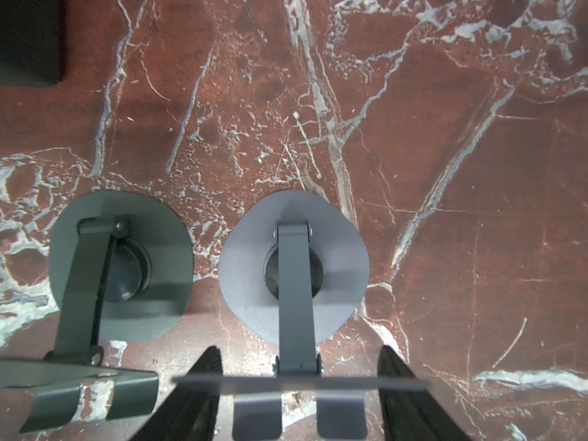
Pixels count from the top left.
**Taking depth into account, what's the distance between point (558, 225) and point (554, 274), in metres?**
0.027 metres

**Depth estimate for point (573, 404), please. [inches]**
6.0 inches

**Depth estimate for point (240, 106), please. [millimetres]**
138 millimetres

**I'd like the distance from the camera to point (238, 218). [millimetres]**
144 millimetres

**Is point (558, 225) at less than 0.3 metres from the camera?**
yes

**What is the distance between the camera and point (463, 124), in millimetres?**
138 millimetres

